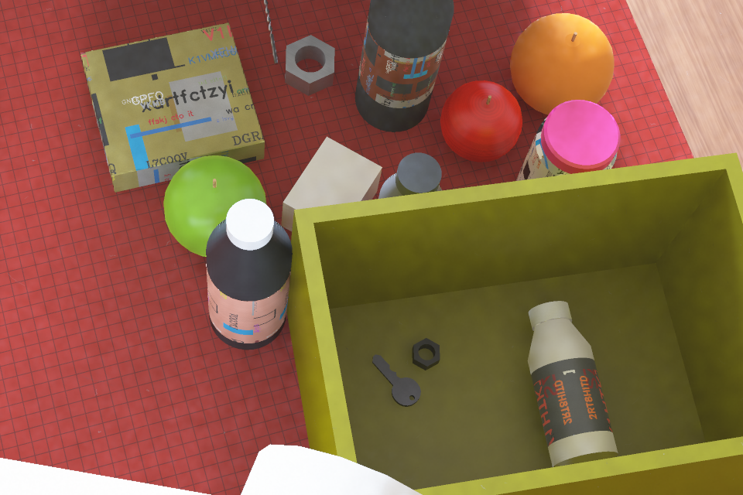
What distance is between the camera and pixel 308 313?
87.7cm

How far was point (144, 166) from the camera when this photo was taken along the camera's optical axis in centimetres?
103.5

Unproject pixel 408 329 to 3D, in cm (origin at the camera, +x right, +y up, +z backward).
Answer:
(2.7, -6.2, -103.3)

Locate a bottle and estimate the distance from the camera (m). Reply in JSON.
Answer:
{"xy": [568, 389], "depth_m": 0.977}

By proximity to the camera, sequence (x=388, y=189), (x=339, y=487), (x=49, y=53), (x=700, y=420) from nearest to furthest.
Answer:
(x=339, y=487)
(x=388, y=189)
(x=700, y=420)
(x=49, y=53)

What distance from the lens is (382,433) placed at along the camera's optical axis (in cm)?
100.0

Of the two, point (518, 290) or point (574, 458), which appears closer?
point (574, 458)

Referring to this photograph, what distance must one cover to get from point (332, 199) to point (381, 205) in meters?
0.14

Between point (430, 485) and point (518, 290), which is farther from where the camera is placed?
point (518, 290)

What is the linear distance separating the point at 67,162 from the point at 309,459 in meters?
0.52

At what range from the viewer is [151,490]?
675mm

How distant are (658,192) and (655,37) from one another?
1.37m

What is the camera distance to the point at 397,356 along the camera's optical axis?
1.02 meters

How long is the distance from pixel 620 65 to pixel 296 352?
14.78 inches

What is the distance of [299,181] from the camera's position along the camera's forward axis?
1.03 m

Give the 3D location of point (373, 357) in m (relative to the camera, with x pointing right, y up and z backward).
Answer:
(0.001, -0.081, -1.019)

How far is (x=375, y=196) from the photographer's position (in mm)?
1076

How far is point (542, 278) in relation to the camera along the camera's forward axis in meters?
1.06
